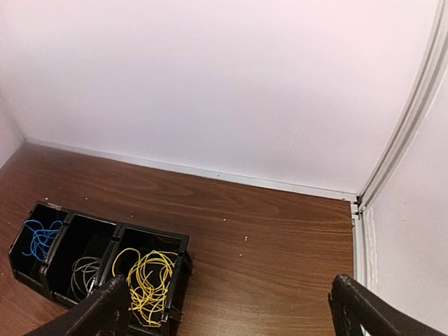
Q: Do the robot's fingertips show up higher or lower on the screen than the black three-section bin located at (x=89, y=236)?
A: lower
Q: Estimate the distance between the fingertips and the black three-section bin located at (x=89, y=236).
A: 44.9 centimeters
